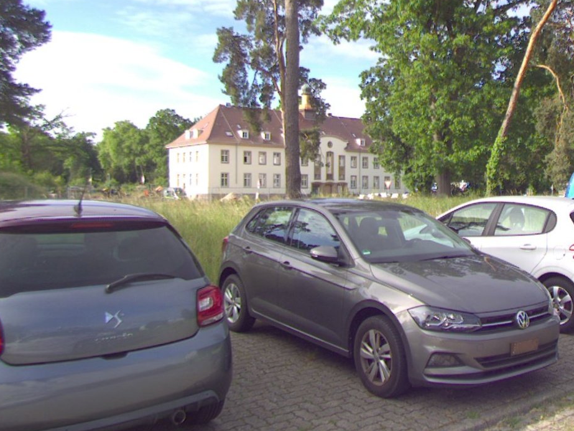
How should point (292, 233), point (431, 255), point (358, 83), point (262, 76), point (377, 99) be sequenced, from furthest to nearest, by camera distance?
point (358, 83), point (377, 99), point (262, 76), point (292, 233), point (431, 255)

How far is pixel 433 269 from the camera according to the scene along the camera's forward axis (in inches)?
191

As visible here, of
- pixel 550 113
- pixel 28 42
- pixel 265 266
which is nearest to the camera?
pixel 265 266

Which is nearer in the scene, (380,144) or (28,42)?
(28,42)

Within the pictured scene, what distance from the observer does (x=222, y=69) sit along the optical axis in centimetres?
5266

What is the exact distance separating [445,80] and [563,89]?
9.79 metres

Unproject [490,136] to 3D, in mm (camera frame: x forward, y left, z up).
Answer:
(46499, -15951, 5931)

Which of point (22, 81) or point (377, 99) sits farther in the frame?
point (377, 99)

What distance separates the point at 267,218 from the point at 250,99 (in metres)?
48.8

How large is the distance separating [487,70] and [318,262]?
42184 millimetres

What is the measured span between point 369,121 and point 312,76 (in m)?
25.7

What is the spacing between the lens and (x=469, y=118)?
39.8 meters

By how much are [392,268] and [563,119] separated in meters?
36.5

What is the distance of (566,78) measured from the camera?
4167cm

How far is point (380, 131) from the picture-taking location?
75542 millimetres

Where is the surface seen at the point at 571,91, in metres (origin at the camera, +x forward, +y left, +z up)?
(38.33, -18.80, 7.88)

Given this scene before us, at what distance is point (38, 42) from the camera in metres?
44.0

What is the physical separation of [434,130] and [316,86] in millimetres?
15235

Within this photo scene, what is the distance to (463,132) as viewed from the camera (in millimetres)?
46769

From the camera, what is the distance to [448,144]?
43.0 m

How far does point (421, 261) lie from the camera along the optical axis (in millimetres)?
5093

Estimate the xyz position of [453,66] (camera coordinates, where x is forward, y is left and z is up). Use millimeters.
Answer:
(42314, -11873, 10179)

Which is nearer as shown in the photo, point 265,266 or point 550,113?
point 265,266
